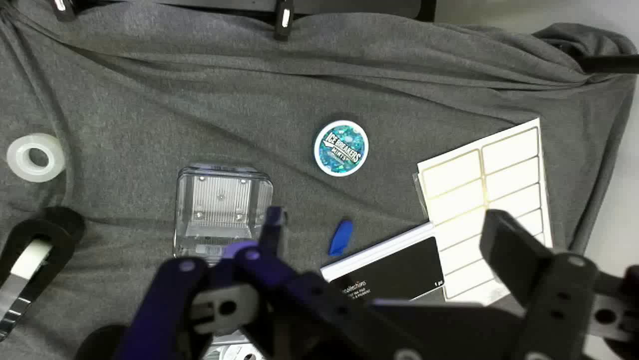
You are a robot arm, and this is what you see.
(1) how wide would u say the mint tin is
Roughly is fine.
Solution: 0.08 m.
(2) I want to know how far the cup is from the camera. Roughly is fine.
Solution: 0.46 m.
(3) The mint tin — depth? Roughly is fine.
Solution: 0.50 m.
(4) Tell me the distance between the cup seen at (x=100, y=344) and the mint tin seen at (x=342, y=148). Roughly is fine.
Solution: 0.40 m.
